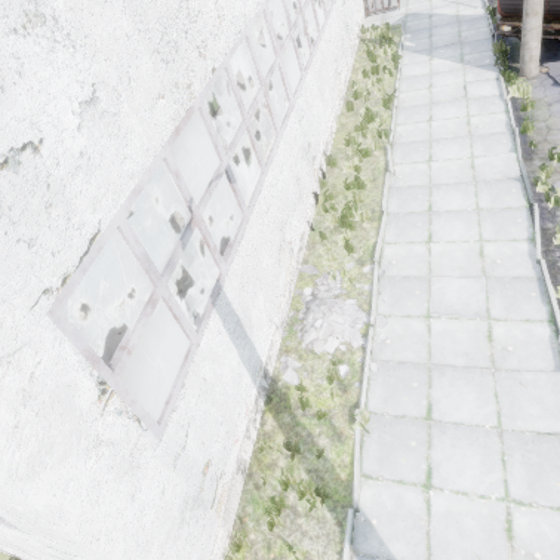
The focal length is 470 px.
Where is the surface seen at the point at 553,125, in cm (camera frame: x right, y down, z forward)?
(690, -399, 1208)

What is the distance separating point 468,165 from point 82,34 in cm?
1011

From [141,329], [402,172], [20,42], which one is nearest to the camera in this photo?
[20,42]

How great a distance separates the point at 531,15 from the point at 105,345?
13.8 metres

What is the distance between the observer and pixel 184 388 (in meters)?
6.42

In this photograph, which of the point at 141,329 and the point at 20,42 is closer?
the point at 20,42

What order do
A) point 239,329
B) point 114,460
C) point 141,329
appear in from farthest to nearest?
1. point 239,329
2. point 141,329
3. point 114,460

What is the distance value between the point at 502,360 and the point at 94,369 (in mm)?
6673

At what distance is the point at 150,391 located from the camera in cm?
977

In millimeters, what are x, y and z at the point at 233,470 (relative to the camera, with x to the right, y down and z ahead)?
(-760, 2887, 7850)

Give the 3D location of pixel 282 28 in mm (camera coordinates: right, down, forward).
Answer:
(111, -12543, 22125)

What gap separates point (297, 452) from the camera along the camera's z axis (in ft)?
27.2

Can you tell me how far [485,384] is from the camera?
8295 mm

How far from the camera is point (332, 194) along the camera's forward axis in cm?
1225

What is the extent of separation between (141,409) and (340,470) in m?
3.75

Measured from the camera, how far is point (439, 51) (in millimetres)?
16359

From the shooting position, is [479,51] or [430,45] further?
[430,45]

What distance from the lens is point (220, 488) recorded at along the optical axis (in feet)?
24.4

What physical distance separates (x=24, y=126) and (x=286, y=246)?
684cm

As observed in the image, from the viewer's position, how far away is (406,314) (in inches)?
375

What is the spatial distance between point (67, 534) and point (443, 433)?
5549mm

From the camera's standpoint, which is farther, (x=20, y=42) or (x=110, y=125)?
(x=110, y=125)

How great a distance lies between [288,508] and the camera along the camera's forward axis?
7.82m
